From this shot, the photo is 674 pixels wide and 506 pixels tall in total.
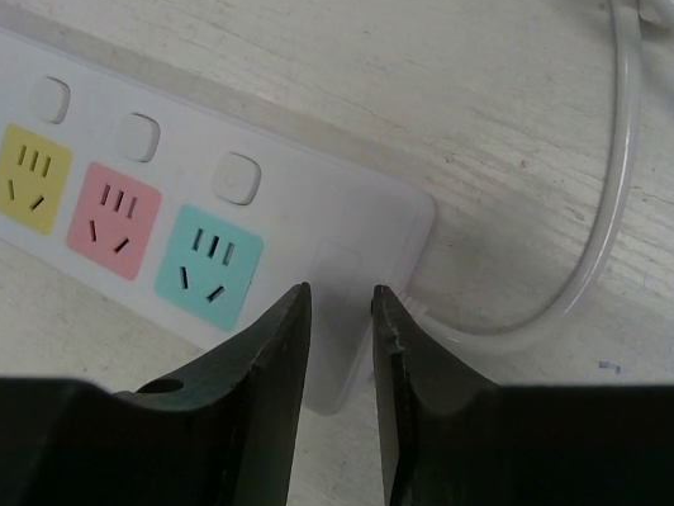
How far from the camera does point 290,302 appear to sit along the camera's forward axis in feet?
0.426

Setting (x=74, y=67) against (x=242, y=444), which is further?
(x=74, y=67)

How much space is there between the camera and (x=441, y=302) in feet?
0.569

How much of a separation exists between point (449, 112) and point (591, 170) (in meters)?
0.051

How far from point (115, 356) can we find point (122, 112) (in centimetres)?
10.6

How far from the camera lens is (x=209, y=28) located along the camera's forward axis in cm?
19.9

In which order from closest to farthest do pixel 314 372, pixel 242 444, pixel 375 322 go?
1. pixel 242 444
2. pixel 375 322
3. pixel 314 372

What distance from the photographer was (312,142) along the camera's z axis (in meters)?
0.187

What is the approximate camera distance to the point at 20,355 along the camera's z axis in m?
0.238

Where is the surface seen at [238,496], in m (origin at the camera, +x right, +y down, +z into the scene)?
(-0.014, 0.034, 0.070)

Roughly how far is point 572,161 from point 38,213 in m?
0.192

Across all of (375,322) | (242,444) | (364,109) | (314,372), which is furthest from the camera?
(364,109)

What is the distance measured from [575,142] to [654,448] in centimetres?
14.6

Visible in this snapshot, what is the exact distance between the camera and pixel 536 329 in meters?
0.163

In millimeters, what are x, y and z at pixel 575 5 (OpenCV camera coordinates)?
(78, -81, 155)

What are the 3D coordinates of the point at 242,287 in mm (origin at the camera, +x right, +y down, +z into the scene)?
(-31, 11, 165)

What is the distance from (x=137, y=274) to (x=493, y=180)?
12.8 centimetres

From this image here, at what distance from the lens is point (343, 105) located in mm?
182

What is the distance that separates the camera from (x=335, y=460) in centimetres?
18.9

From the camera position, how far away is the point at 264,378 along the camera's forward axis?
0.281ft

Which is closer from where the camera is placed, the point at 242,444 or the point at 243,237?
the point at 242,444

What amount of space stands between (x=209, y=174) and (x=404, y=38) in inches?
3.28

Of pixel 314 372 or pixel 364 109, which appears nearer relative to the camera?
pixel 314 372
